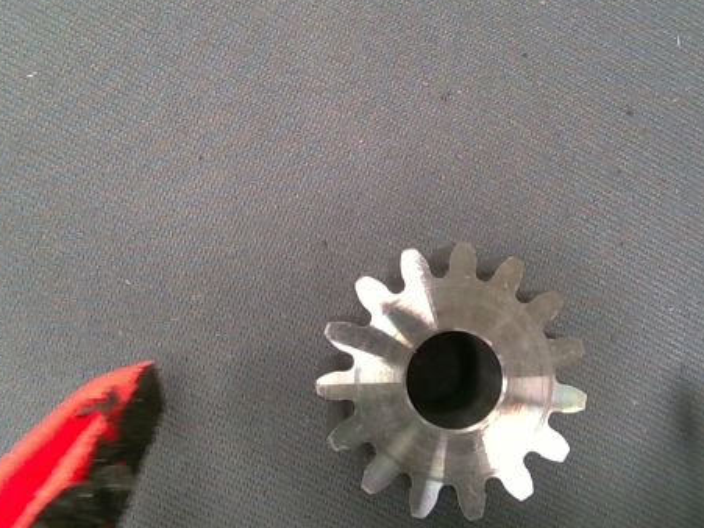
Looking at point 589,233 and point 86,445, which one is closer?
point 86,445

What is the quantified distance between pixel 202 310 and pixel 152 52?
53mm

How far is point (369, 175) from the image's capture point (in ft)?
0.402

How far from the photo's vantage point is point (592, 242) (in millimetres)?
123

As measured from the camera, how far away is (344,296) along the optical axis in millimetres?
121

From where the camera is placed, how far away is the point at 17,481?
0.072m

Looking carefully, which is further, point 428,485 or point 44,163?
point 44,163

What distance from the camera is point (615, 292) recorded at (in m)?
0.122

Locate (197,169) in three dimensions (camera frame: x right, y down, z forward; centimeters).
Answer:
(-3.1, -1.9, 12.2)

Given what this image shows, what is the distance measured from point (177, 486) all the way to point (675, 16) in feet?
0.462

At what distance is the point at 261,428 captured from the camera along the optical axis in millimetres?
120

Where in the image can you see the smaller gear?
[450, 383]

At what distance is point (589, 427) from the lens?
121 millimetres

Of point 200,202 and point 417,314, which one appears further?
point 200,202

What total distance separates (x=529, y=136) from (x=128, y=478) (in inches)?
3.75

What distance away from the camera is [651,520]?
121mm

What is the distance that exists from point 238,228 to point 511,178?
0.056 metres

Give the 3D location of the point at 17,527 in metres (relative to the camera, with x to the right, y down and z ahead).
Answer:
(-0.035, 0.028, 0.067)
